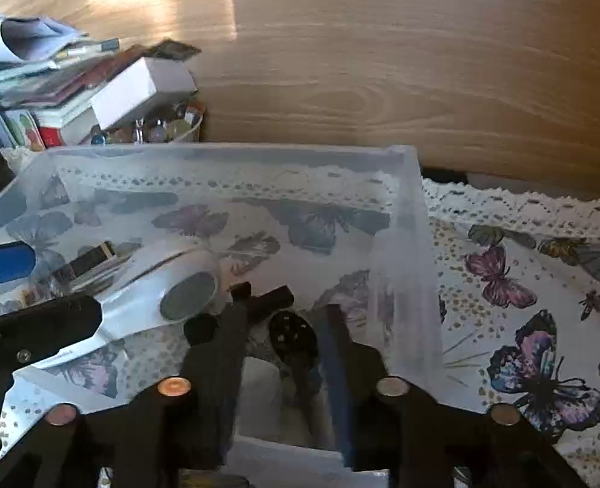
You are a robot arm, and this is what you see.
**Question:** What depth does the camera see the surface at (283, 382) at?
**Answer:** The surface at (283, 382) sits about 167mm away.

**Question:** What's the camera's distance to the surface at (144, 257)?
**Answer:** I'd say 186mm.

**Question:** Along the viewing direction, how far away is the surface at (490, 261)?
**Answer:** 223mm, roughly.

